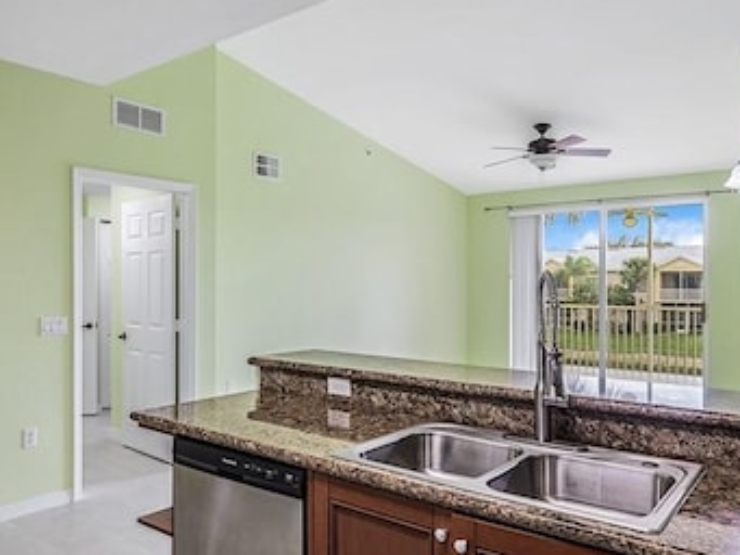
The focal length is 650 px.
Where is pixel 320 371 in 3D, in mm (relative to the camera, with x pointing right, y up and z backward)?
(-204, -380, -2574)

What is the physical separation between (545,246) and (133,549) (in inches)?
231

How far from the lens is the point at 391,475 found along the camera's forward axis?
61.8 inches

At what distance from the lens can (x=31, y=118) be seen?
3.65 meters

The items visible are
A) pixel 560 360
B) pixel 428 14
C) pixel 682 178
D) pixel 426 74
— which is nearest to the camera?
pixel 560 360

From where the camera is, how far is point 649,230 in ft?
22.9

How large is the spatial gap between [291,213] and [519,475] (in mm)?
4059

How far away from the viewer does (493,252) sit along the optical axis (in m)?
8.05

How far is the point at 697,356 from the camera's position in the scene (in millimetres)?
6725

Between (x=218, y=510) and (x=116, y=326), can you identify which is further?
(x=116, y=326)

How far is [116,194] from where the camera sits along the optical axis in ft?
17.5

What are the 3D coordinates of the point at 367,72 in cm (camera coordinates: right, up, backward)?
(-3, 160, -509)

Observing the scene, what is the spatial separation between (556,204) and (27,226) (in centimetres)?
570

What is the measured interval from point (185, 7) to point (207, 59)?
1.87 metres

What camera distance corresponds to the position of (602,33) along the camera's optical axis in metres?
4.08

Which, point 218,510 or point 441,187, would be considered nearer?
point 218,510

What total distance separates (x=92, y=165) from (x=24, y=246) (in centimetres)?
66

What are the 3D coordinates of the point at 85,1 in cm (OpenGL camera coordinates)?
(-127, 123, -286)

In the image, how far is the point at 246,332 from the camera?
5.07 metres

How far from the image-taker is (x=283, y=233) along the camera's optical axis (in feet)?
17.9

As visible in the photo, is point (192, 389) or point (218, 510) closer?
point (218, 510)

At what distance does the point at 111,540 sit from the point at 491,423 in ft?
7.59

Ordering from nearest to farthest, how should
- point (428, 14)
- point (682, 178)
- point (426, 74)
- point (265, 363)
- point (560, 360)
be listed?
point (560, 360) < point (265, 363) < point (428, 14) < point (426, 74) < point (682, 178)
